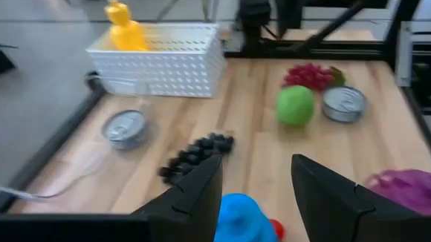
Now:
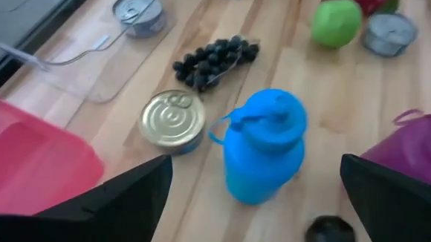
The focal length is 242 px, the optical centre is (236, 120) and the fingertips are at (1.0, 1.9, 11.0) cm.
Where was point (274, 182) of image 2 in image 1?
out of view
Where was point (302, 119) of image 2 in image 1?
[259, 218]
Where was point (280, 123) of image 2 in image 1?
[240, 225]
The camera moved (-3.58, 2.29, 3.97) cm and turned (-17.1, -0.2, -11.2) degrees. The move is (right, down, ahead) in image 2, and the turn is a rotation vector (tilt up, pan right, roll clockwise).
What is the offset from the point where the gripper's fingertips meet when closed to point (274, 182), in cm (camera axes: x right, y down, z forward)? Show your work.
Match in image 1: out of view, so can't triangulate
Estimated depth ≈ 21.0 cm
Right of the camera = (x − centre x) × depth ÷ focal length = (274 − 236) × 21.0 ÷ 242 = 3.3 cm
Down from the camera = (y − centre y) × depth ÷ focal length = (182 − 120) × 21.0 ÷ 242 = 5.4 cm
Offset = (right, down, depth) − fingertips = (3.3, 5.4, 21.0) − (1.0, 1.9, 11.0) = (2.3, 3.5, 10.0) cm
Would the fingertips close on that exact spot? no
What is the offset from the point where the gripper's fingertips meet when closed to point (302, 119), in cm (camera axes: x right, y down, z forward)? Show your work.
Match in image 1: (259, 218)
Lens distortion: small
Corrected for the turn = (259, 218) rotated by (17.1, 0.2, 11.2) degrees = (247, 144)
Shift in x = 247 − 302 = -55 px
Pixels from centre = 247 − 236 = 11 px
Depth = (focal length × move right − pixels from centre × move ahead) ÷ shift = (242 × (-3.58) − 11 × 3.97) ÷ (-55) = (-866.36 − 43.67) ÷ (-55) = -910.03 ÷ (-55) = 16.5 cm
Right of the camera = (x − centre x) × depth ÷ focal length = (302 − 236) × 16.5 ÷ 242 = 4.5 cm
Down from the camera = (y − centre y) × depth ÷ focal length = (119 − 120) × 16.5 ÷ 242 = -0.1 cm
Offset = (right, down, depth) − fingertips = (4.5, -0.1, 16.5) − (1.0, 1.9, 11.0) = (3.5, -2.0, 5.5) cm
Would the fingertips close on that exact spot? no
